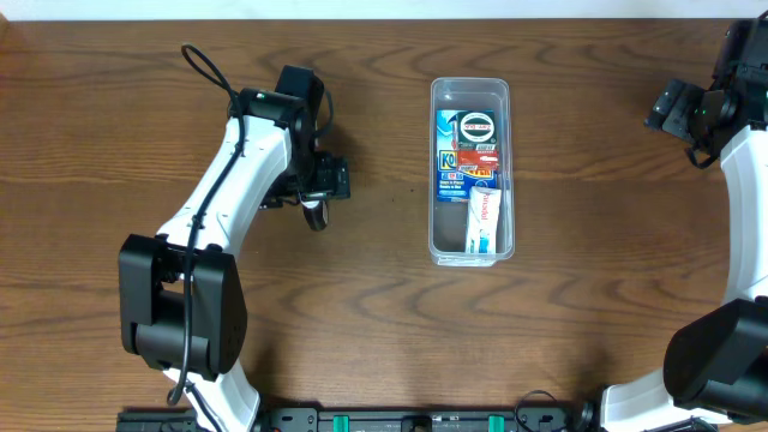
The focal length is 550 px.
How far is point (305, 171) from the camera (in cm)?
71.8
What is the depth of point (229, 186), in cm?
51.3
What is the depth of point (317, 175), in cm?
76.8
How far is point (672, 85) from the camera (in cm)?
71.1
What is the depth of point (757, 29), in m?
0.552
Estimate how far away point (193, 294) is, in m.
0.454
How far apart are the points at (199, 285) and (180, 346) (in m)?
0.068
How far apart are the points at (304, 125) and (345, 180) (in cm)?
17.7
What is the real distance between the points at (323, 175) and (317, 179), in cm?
1.0
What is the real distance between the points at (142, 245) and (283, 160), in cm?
18.6
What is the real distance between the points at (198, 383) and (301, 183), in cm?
29.8
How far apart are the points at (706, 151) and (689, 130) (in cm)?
3.7
